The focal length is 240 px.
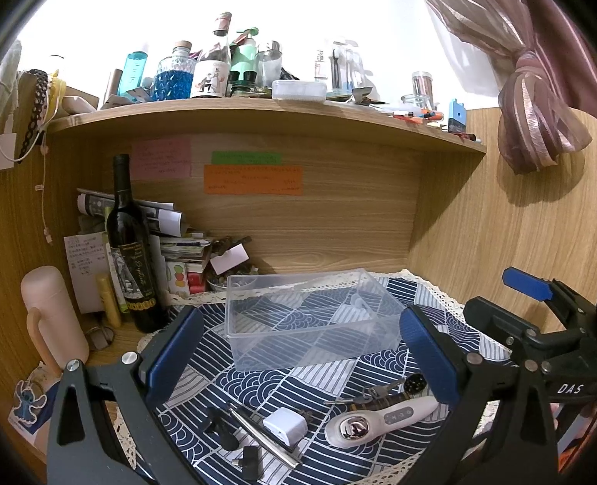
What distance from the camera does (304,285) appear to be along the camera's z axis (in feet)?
1.44

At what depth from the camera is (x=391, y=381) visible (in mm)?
264

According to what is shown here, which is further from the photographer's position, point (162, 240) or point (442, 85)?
point (442, 85)

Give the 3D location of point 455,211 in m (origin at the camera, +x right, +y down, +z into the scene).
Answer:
(0.338, -0.067, 0.427)

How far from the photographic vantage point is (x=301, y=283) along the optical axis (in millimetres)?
434

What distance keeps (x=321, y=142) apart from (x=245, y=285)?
0.33 metres

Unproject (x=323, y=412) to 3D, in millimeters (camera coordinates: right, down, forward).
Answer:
(28, 197, 222)

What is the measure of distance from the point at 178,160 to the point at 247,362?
397mm

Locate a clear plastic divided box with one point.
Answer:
(309, 319)

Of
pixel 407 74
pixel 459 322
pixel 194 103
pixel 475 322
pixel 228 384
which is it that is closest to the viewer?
pixel 475 322

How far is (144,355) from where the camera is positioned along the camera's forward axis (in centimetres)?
6.5

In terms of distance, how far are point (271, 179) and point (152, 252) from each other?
0.27 meters

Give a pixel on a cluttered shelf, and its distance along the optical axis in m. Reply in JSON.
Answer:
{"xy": [263, 115], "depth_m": 0.272}

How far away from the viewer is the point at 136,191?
412mm

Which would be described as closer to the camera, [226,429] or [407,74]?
[226,429]

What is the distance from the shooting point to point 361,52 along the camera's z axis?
15.28 inches

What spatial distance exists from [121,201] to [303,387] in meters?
0.36

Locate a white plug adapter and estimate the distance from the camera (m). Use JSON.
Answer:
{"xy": [284, 426], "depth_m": 0.173}

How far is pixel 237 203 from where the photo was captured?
0.48 m

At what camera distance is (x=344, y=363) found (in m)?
0.30

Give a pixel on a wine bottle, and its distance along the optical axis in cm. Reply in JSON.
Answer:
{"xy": [130, 253], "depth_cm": 27.8}

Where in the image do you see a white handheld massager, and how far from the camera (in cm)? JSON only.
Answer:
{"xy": [375, 420], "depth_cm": 18.1}

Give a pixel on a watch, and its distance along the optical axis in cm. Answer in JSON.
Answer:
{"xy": [415, 383], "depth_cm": 24.0}
